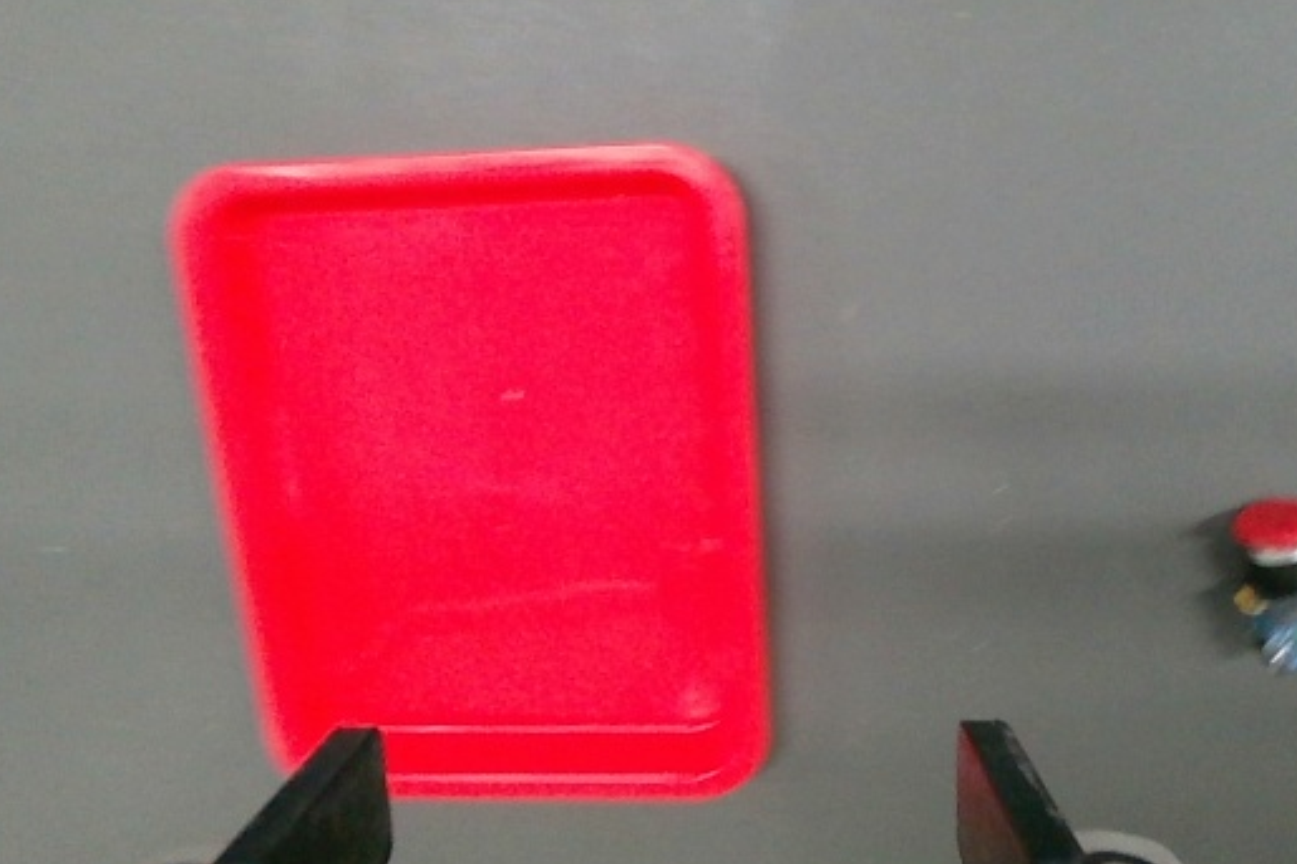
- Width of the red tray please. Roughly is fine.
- In reality, the red tray is 27 centimetres wide.
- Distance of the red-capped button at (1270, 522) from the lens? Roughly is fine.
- From the viewpoint of this photo, the red-capped button at (1270, 522) is 46 centimetres away.
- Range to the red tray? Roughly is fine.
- The distance between the lens and the red tray is 48 centimetres.
